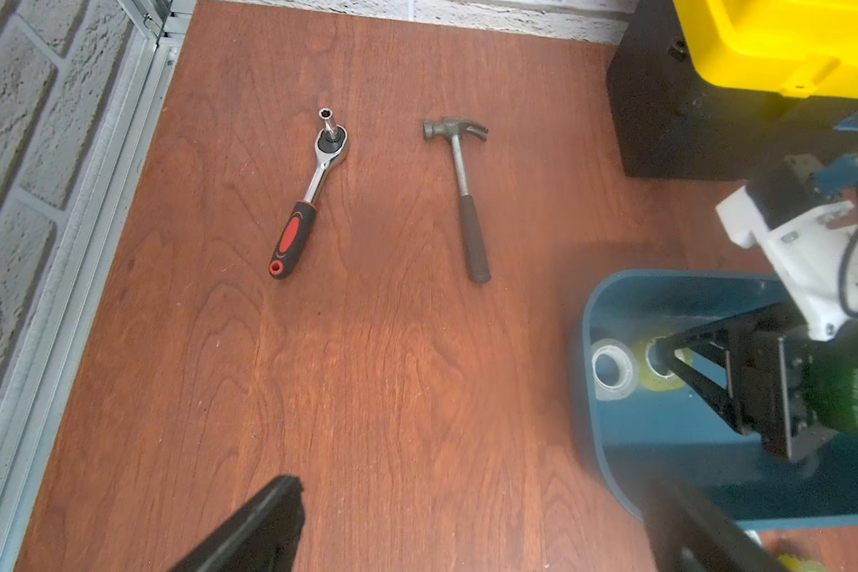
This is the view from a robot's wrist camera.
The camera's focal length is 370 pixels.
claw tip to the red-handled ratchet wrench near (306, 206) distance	11.6 in
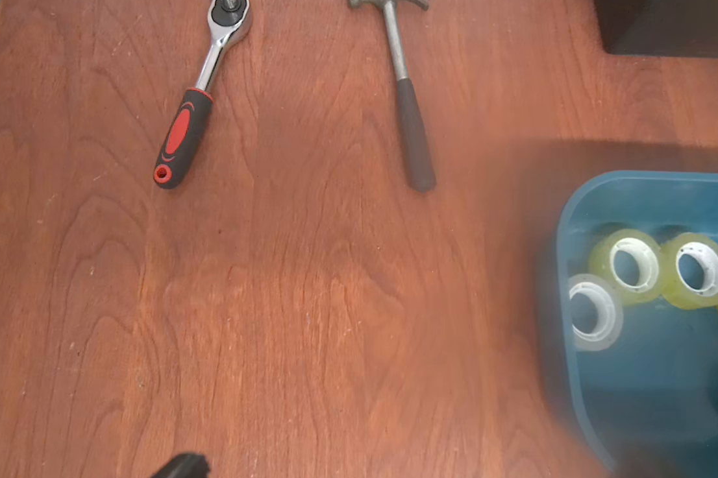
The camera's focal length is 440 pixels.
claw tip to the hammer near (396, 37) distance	12.0 in
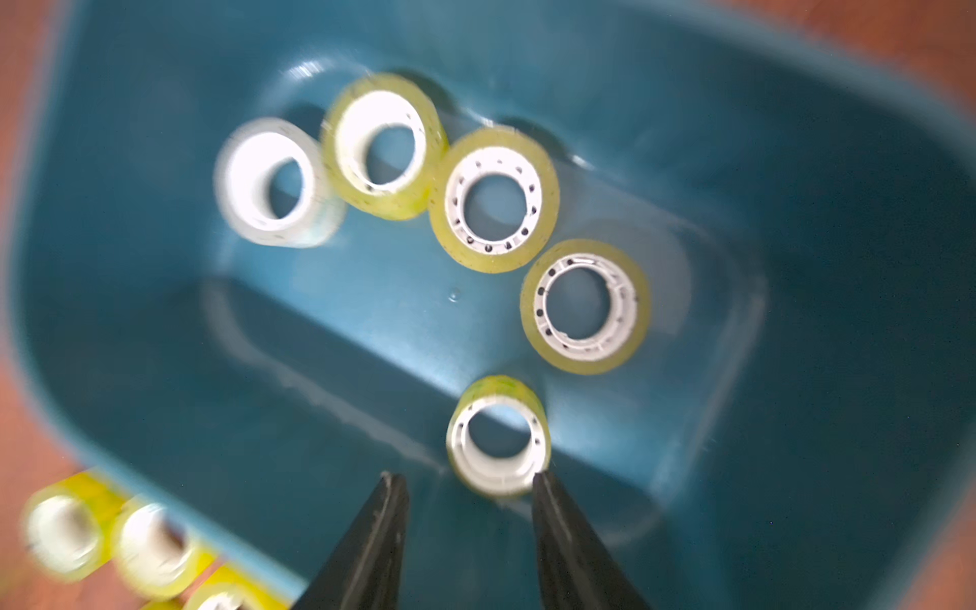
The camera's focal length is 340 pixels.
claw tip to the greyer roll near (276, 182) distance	5.7 in
